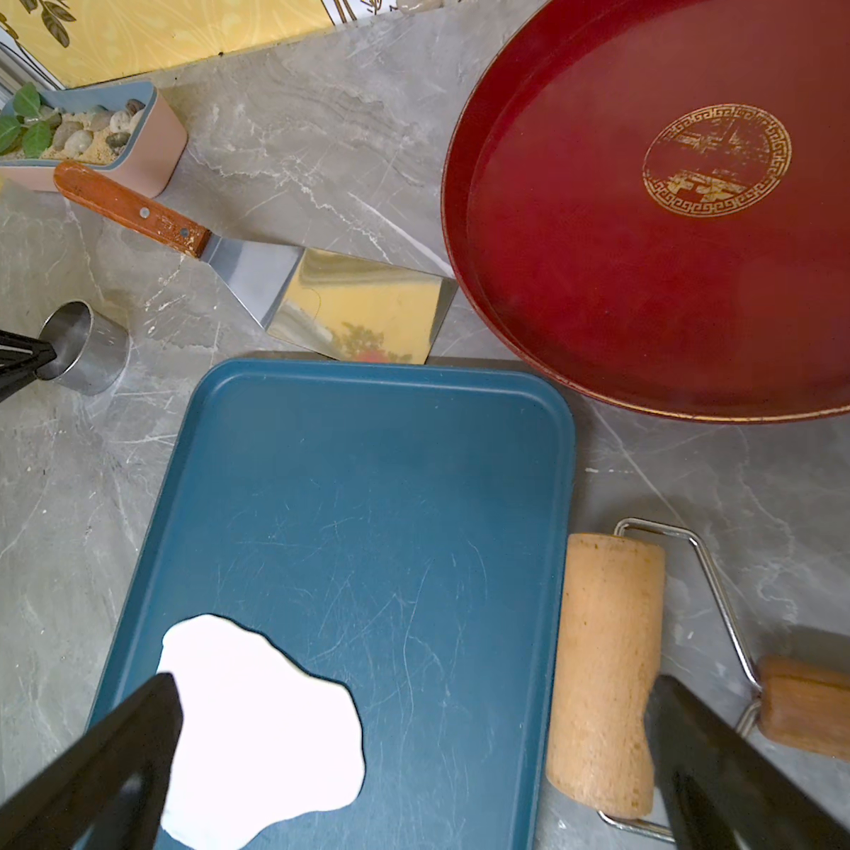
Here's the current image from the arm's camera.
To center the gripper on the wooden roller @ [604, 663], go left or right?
Right.
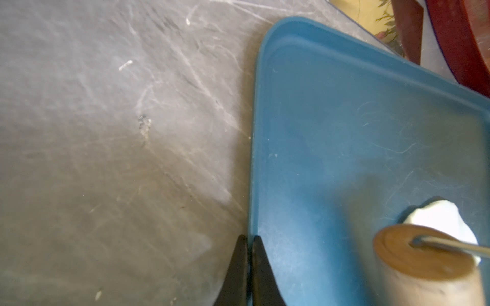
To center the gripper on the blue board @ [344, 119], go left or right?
Right.
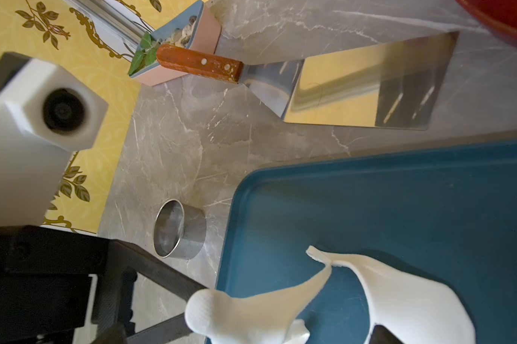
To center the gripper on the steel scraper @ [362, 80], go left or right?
Right.
